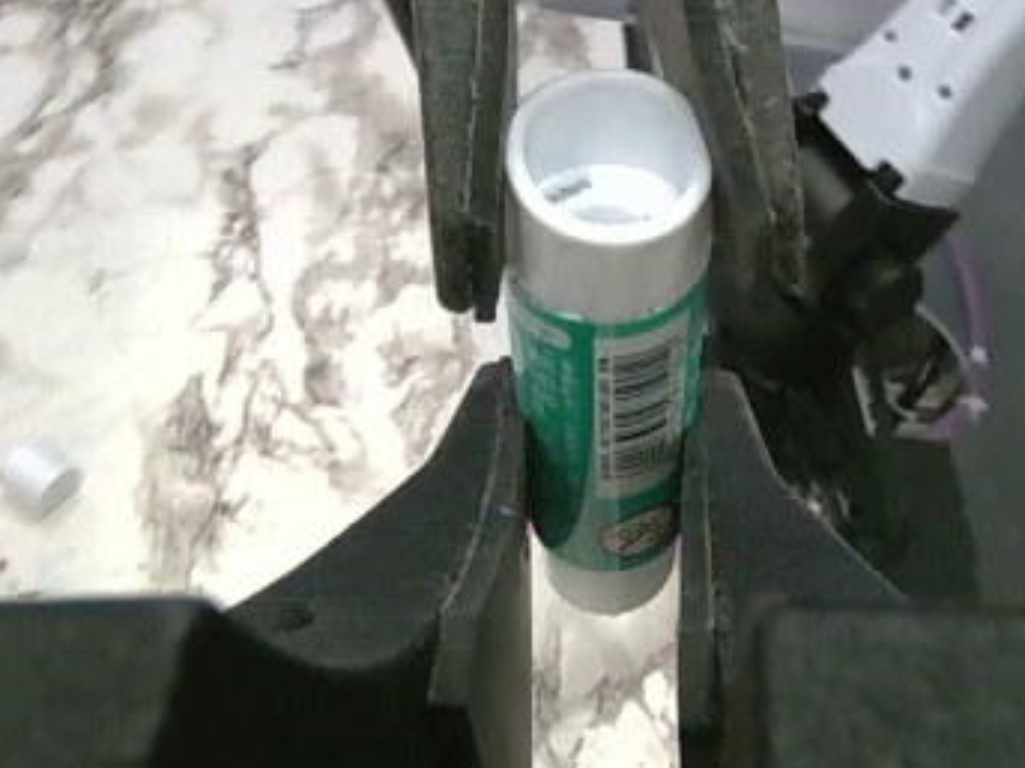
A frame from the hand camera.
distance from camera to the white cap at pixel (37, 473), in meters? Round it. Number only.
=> 0.44
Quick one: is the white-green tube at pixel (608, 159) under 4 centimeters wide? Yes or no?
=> Yes.
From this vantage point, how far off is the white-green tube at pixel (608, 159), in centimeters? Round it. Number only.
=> 10
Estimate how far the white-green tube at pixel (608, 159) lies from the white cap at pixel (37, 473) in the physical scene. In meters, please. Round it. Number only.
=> 0.42
